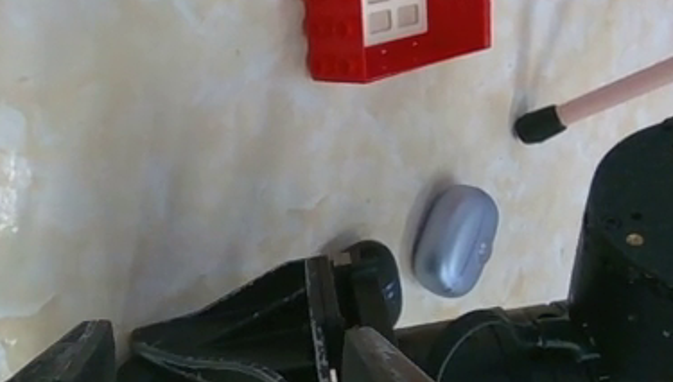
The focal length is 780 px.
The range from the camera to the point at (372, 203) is 41.4 cm.
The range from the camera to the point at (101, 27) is 28.2 cm.
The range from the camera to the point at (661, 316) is 20.4 cm.
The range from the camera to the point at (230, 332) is 28.9 cm.
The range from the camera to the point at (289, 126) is 36.2 cm.
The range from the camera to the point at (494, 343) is 25.2 cm.
